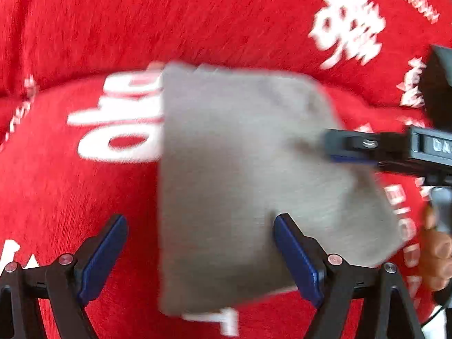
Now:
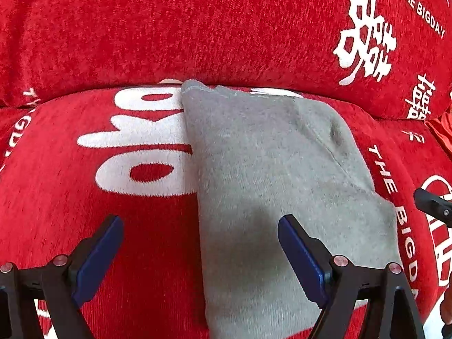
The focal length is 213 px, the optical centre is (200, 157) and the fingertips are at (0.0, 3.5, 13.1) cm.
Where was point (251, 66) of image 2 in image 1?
[228, 49]
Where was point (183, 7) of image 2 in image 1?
out of view
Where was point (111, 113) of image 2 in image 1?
[98, 95]
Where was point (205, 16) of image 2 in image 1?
[181, 5]
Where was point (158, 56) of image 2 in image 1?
[141, 43]
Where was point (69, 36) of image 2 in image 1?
[63, 29]
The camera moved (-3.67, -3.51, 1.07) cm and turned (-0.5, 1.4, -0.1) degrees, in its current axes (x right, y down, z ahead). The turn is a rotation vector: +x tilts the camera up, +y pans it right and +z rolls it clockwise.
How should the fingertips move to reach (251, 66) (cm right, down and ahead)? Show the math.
Same point in image 1: (228, 49)
Lens distortion: noticeable, but triangulation still works here
Corrected for the turn = (228, 49) rotated by (0.5, -1.4, 0.1) degrees = (223, 47)
Disparity in x = 223 - 251 = -28 px
Pixels from centre = 223 - 200 = 23 px
Depth = (focal length · move right - pixels from centre · move ahead) / disparity = (213 · (-3.67) - 23 · 1.07) / (-28) = (-781.71 - 24.61) / (-28) = -806.32 / (-28) = 28.8 cm
Right of the camera ≈ 7.5 cm
Down from the camera ≈ -13.6 cm
Offset = (right, down, depth) - fingertips = (7.5, -13.6, 28.8) - (0.0, 3.5, 13.1) = (7.5, -17.1, 15.7) cm
Between the fingers? no
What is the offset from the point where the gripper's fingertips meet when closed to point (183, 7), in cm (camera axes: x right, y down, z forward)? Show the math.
Same point in image 1: out of view, so can't triangulate
Depth by eye ≈ 20.3 cm
Right of the camera ≈ -1.9 cm
Down from the camera ≈ -17.5 cm
Offset = (right, down, depth) - fingertips = (-1.9, -17.5, 20.3) - (0.0, 3.5, 13.1) = (-1.9, -21.0, 7.2) cm
Between the fingers? no
